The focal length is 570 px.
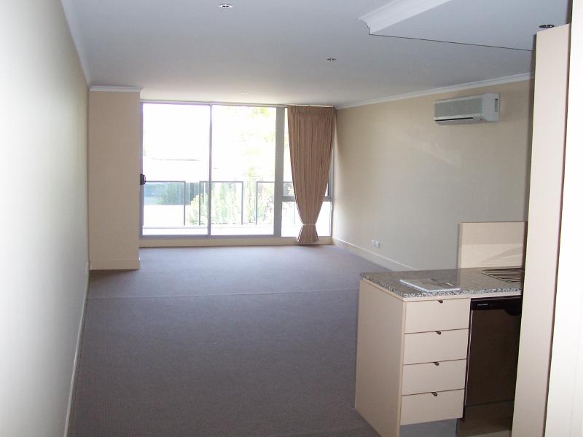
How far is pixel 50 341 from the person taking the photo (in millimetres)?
2434

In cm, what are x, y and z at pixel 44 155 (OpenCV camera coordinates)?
(-96, -25, 222)

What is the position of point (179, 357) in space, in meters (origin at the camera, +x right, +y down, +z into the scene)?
(-0.85, 1.06, 4.33)

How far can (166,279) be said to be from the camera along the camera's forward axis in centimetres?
700

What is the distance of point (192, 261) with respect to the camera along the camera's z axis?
324 inches

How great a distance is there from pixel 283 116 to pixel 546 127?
7885 mm

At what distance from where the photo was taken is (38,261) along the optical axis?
202cm

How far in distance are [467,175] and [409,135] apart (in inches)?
53.2

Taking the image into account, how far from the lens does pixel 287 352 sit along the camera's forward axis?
4.50 m

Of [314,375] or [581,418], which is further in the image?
[314,375]

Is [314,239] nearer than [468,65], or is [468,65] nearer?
[468,65]

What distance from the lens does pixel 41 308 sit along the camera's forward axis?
210 cm

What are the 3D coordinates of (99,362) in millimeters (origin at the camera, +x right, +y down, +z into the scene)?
(-1411, 1057, 4188)

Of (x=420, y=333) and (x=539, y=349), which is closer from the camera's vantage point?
(x=539, y=349)

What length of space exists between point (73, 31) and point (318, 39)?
176 centimetres

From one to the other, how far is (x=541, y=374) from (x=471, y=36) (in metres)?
2.55

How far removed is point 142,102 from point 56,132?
6740 mm

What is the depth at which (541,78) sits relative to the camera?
2.13 meters

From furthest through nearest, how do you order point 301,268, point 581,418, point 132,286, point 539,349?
1. point 301,268
2. point 132,286
3. point 539,349
4. point 581,418

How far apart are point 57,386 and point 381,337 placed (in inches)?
65.8

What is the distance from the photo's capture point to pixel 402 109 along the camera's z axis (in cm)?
766

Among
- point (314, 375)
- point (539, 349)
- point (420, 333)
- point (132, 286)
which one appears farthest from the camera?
point (132, 286)

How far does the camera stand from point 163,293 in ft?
20.6
